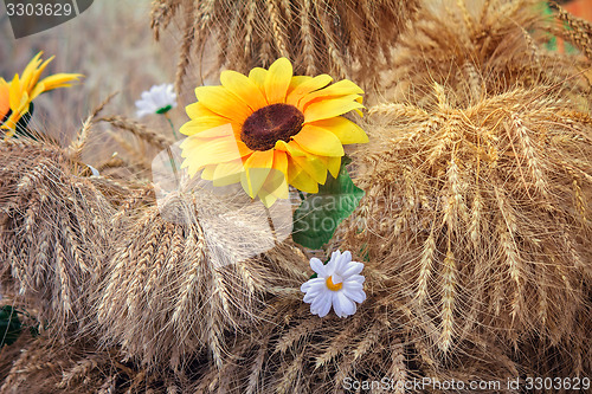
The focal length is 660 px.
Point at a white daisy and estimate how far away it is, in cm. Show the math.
Pixel: (335, 285)
Edges: (316, 314), (351, 253)
Apparent size = sqrt((351 - 316)^2 + (314 - 253)^2) = 70 px
Actual size: about 5.2 cm
Depth = focal length * actual size / apparent size = 660 * 5.2 / 70 = 49.0 cm
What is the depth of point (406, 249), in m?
0.523
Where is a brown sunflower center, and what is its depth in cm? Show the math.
Pixel: (271, 126)
Edges: (240, 139), (302, 114)
Apparent size = sqrt((302 - 240)^2 + (139 - 114)^2) = 67 px
Actual size: about 4.9 cm
Depth = focal length * actual size / apparent size = 660 * 4.9 / 67 = 48.3 cm
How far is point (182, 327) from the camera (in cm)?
49.8
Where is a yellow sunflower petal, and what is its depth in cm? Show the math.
Pixel: (211, 152)
Edges: (181, 154), (250, 149)
Apparent size = sqrt((250 - 181)^2 + (154 - 149)^2) = 69 px
Actual size: about 5.0 cm
Depth = focal length * actual size / apparent size = 660 * 5.0 / 69 = 47.8 cm
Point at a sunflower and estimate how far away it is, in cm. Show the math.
Pixel: (270, 129)
Edges: (182, 143), (360, 112)
Apparent size = sqrt((360 - 182)^2 + (143 - 112)^2) = 181 px
Actual size: about 13.2 cm
Depth = focal length * actual size / apparent size = 660 * 13.2 / 181 = 48.1 cm
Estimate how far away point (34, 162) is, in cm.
54.6
